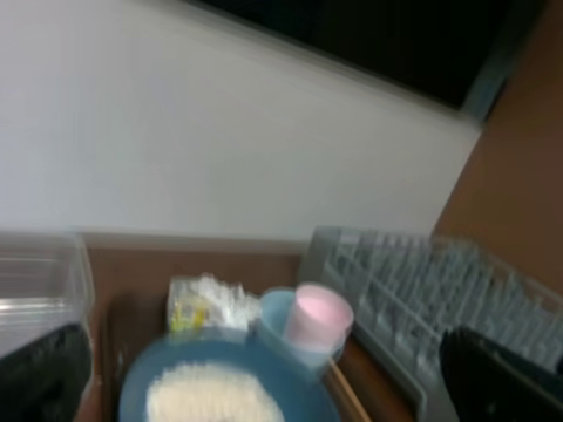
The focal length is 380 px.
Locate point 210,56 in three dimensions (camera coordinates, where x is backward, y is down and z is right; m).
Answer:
(-0.596, -0.243, -0.113)

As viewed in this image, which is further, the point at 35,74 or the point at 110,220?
the point at 110,220

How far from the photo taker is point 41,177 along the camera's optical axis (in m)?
0.54

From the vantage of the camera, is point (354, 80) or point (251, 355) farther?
point (354, 80)

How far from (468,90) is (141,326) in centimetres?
92.9

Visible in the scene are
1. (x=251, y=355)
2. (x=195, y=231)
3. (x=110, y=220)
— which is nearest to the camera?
(x=251, y=355)

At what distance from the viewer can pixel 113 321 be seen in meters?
0.44

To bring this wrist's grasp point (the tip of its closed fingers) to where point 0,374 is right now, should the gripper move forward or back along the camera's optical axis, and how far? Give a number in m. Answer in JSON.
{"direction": "back", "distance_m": 0.029}

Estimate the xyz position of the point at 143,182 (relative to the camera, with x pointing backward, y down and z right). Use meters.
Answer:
(-0.622, -0.048, -0.229)

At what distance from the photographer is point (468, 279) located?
2.680ft

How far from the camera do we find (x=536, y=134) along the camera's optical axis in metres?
0.92

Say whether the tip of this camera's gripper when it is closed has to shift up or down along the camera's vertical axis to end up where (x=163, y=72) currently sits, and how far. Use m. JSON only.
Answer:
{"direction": "up", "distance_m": 0.244}

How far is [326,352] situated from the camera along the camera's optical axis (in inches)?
18.08

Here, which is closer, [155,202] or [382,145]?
[155,202]

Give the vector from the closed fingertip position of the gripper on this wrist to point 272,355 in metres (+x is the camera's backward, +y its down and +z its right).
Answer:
(-0.330, 0.128, -0.005)

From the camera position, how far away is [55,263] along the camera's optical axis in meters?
0.39

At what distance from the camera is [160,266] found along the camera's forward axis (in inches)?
22.96

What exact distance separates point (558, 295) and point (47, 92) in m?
1.05

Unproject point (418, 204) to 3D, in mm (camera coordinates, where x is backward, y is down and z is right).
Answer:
(-1048, -18, 368)

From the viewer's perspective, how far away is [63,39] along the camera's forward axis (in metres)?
0.48

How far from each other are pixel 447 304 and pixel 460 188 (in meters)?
0.48

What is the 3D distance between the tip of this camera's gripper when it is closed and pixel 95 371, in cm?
35.6

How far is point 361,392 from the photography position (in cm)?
47.5

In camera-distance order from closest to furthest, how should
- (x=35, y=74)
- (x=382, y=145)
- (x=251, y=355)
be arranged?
(x=251, y=355), (x=35, y=74), (x=382, y=145)

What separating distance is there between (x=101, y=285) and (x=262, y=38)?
0.46 meters

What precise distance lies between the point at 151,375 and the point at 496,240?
905mm

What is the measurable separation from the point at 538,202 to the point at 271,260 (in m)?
0.65
